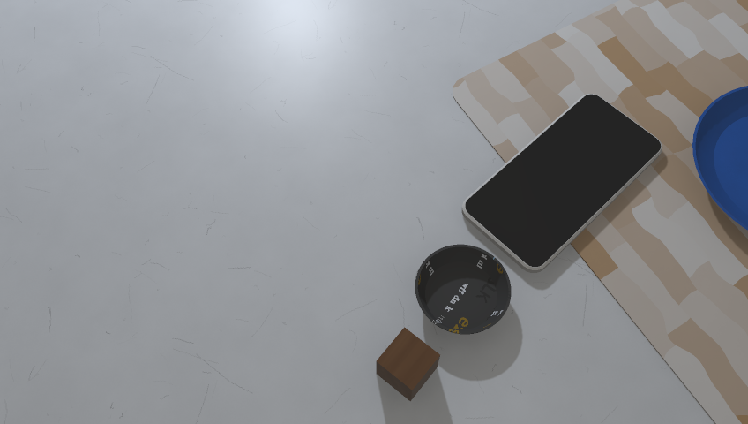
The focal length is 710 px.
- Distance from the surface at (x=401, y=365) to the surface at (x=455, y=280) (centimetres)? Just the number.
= 8
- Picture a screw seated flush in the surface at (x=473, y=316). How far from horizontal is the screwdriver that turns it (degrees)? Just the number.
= 90
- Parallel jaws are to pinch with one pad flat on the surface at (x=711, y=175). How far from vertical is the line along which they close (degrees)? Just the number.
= 28
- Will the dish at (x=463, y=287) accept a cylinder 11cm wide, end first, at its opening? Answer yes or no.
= No
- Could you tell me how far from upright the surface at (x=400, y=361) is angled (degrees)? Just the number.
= 90
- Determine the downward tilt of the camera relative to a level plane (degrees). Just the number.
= 62
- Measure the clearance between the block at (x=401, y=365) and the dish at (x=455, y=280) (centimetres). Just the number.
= 2
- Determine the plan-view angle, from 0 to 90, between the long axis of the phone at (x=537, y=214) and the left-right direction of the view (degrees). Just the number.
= 43
